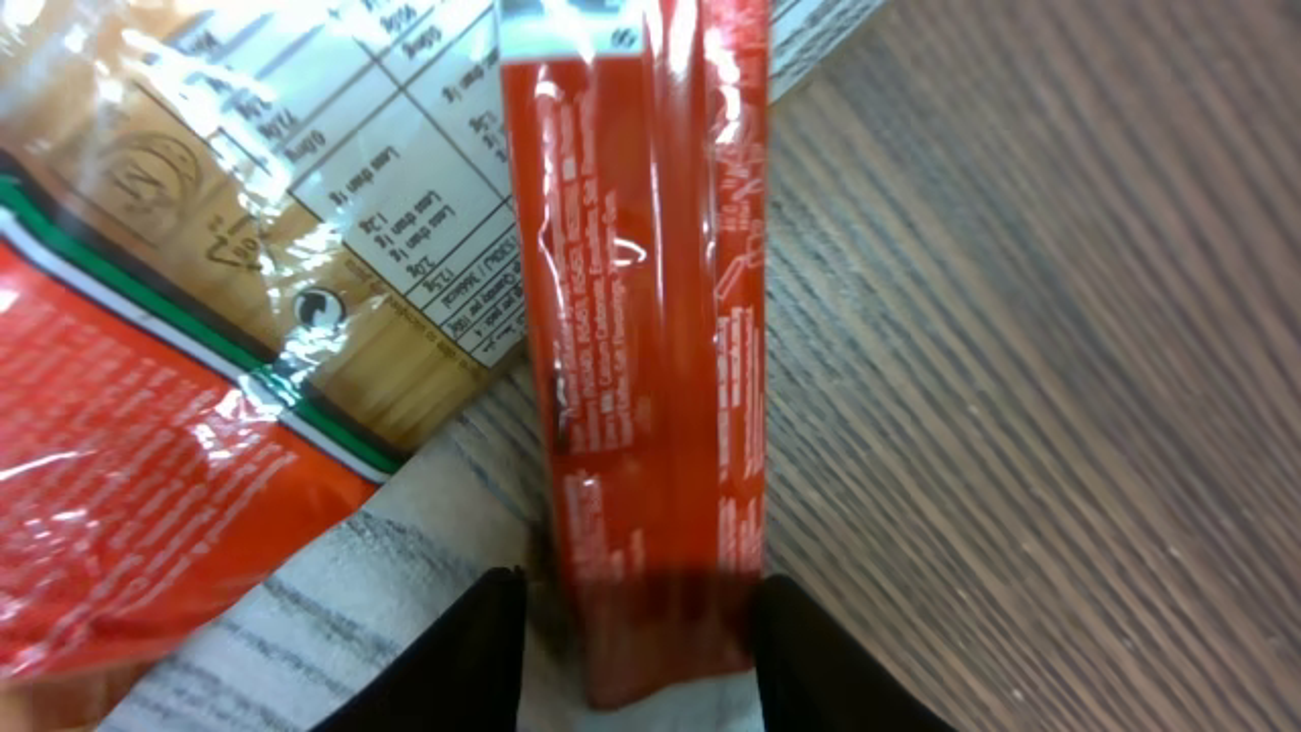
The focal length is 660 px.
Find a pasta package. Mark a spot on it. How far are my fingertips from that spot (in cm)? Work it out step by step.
Where the fingertips would meet: at (643, 605), depth ≈ 9.5 cm
Pasta package: at (635, 74), depth ≈ 6.4 cm
Forward = object depth − fingertip depth = 6.4 − 9.5 = -3.1 cm
Right of the fingertips ≈ -0.1 cm
Down from the fingertips ≈ -6.3 cm
Distance = √(forward² + right² + down²) = √((-3.1)² + (-0.1)² + (-6.3)²) = 7.0 cm
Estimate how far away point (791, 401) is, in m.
0.105
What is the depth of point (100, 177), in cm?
6.2
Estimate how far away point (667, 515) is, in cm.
8.1
